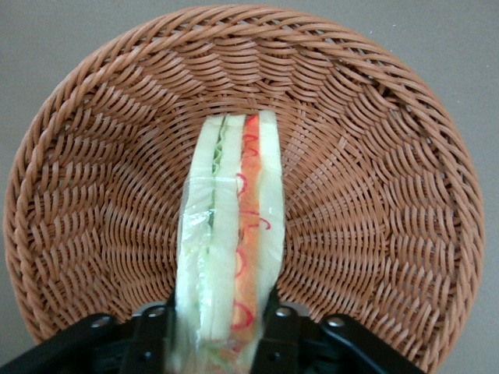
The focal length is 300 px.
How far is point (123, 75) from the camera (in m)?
0.173
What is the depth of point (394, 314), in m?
0.215
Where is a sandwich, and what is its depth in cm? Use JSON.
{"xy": [230, 234], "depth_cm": 14.1}
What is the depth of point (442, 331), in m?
0.189
